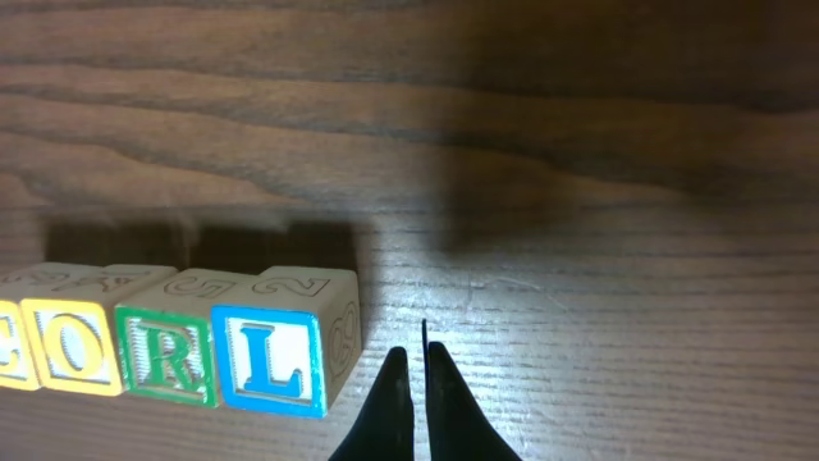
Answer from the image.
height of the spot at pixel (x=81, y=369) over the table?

Approximately 1.2 inches.

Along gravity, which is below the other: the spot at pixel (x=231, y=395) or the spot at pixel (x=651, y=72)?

The spot at pixel (x=651, y=72).

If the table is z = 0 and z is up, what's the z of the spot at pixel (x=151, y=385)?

Approximately 1.2 inches.

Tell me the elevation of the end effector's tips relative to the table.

Approximately 1.3 inches.

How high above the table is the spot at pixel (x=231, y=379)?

Approximately 1.2 inches.

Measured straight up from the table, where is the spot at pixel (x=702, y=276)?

Approximately 0.0 inches.

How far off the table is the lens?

Approximately 4.5 inches.

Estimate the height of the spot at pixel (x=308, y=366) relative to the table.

Approximately 1.1 inches.

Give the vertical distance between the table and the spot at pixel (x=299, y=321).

Approximately 1.2 inches.

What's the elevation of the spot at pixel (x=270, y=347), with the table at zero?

Approximately 1.2 inches.

